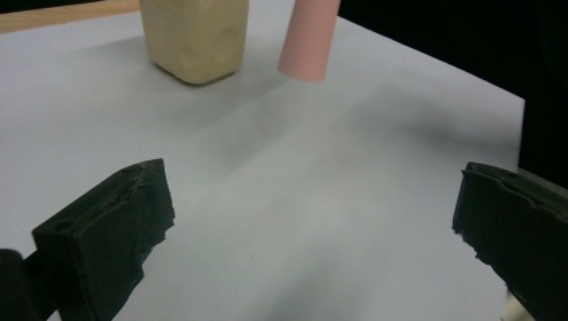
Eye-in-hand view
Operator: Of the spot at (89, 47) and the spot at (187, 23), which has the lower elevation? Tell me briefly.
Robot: It's the spot at (89, 47).
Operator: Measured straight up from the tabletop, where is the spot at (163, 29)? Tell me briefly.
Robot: Its height is 4.9 cm.
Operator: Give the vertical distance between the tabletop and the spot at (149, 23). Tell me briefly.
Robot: Its height is 4.9 cm.
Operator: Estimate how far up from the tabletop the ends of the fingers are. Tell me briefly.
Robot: The drop is 9.1 cm.
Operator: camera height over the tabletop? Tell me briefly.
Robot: It's 17.3 cm up.
